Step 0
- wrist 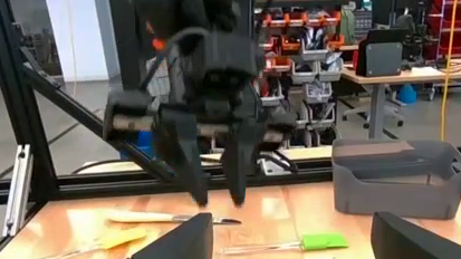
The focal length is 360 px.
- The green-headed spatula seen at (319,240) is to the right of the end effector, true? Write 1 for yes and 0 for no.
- 1
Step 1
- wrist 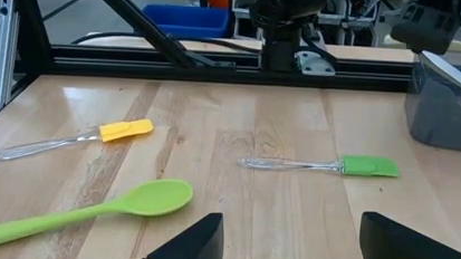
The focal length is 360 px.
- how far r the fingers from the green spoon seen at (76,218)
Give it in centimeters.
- ~26.1 cm
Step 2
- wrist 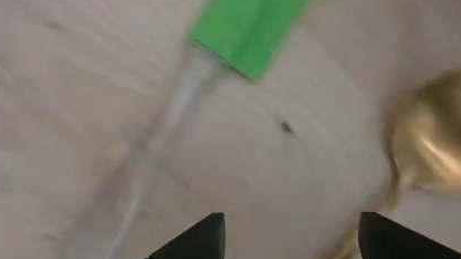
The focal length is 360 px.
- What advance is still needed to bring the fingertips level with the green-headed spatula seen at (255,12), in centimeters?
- ~6.3 cm
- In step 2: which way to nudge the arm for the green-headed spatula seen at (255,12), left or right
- left
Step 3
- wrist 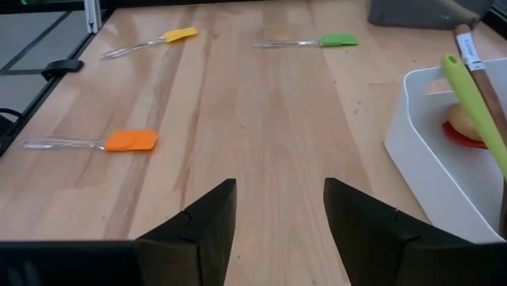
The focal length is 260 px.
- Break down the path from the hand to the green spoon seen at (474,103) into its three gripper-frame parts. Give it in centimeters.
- right 18.0 cm, up 1.2 cm, forward 12.5 cm
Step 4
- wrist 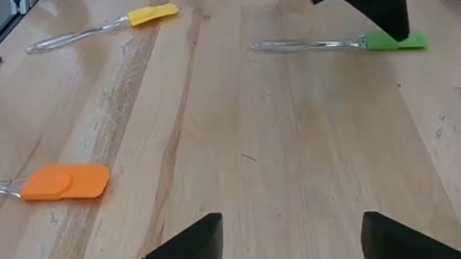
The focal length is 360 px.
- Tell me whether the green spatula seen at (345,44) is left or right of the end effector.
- right
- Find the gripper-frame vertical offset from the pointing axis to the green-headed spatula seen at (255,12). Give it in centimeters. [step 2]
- up 6.2 cm
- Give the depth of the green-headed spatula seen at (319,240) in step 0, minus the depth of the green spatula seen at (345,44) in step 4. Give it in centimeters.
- 11.8 cm
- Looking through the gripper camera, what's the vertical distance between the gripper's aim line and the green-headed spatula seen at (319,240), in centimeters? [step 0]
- down 21.0 cm
